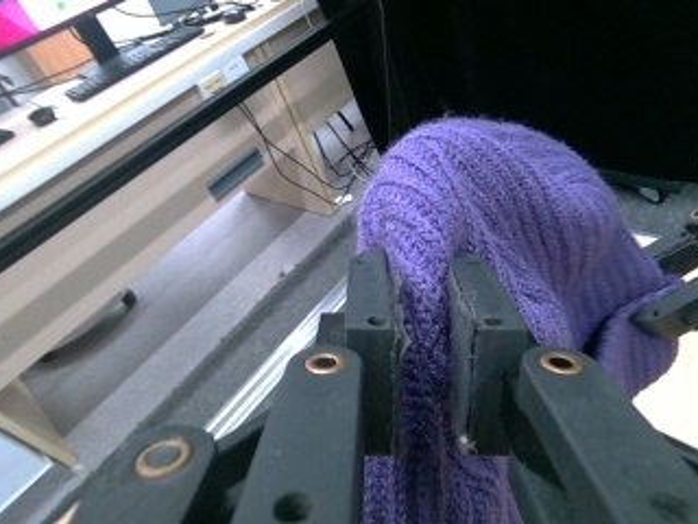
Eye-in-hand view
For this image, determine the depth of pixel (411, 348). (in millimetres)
It's roughly 95 mm from the lens.
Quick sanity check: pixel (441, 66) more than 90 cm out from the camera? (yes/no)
yes
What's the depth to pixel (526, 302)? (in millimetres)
It's 124 mm away.
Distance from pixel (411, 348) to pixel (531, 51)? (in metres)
~1.390 m
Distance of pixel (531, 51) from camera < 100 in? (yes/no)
yes
